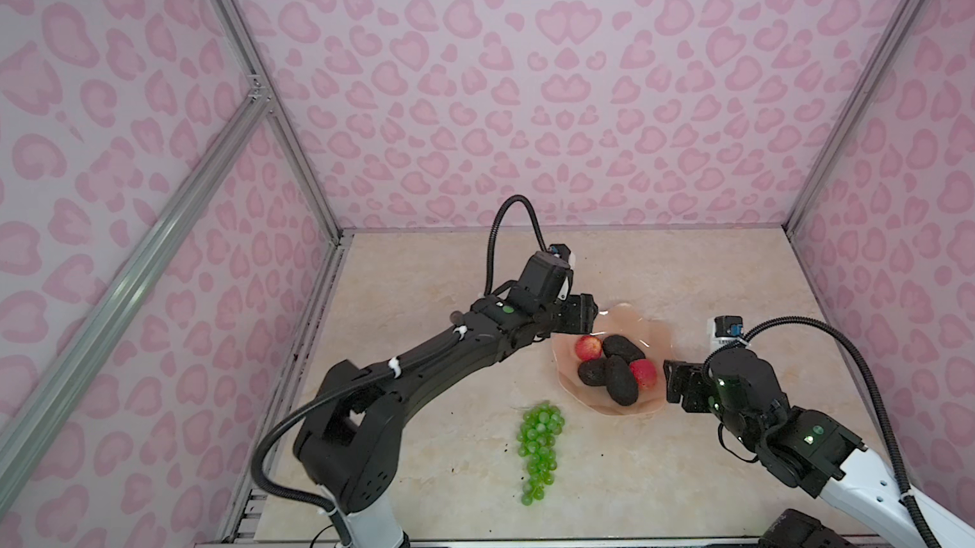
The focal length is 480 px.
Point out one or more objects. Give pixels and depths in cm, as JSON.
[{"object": "dark avocado", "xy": [592, 372], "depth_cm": 91.6}, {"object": "dark avocado", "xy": [620, 381], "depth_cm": 87.8}, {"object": "red apple", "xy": [646, 374], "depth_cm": 90.0}]
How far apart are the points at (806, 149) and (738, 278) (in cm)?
32.8
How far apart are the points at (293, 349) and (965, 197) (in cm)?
130.8
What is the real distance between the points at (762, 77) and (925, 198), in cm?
36.9
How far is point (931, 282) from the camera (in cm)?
84.6
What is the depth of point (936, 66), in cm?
82.0
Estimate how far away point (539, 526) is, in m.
0.801
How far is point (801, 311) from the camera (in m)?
1.067
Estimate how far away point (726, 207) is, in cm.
122.2
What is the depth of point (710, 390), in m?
0.677
